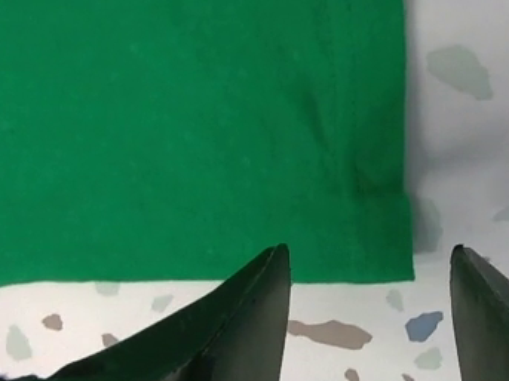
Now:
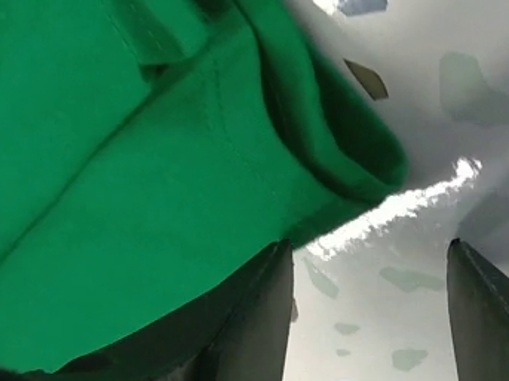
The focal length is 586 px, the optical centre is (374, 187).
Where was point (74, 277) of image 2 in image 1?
out of view
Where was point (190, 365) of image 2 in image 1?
on the gripper
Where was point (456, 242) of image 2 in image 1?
on the gripper
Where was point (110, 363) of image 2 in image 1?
on the gripper
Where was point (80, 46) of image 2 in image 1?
out of view
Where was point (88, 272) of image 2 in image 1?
out of view
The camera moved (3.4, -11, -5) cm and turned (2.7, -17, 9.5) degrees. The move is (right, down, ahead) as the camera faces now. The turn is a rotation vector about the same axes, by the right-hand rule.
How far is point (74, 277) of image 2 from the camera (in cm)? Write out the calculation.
Match in image 1: out of view, so can't triangulate
Depth ≈ 20.2 cm
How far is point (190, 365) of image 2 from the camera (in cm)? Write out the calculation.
Match in image 1: it moves with the camera, so can't triangulate
Depth ≈ 7.3 cm
